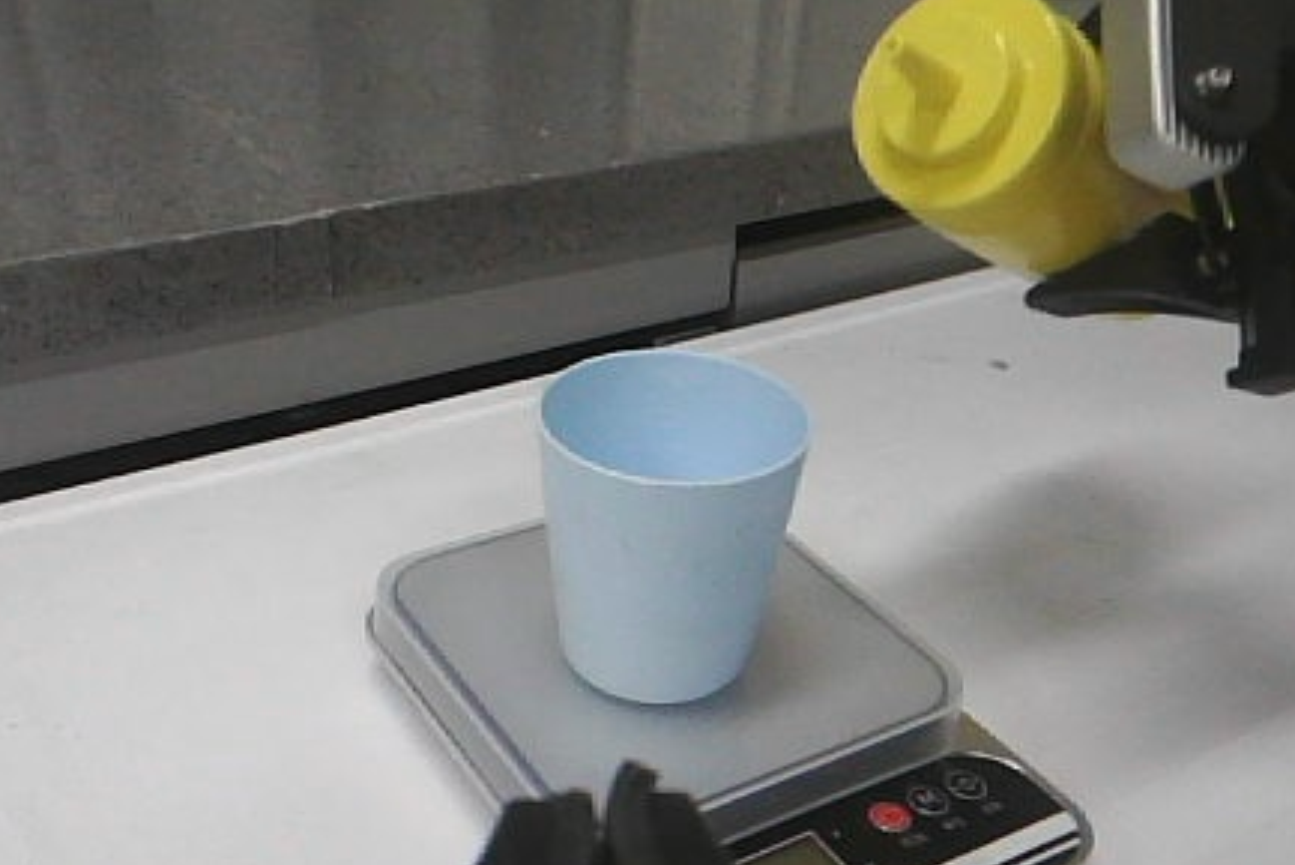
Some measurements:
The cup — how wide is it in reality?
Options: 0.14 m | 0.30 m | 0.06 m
0.06 m
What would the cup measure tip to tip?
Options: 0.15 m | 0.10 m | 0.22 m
0.10 m
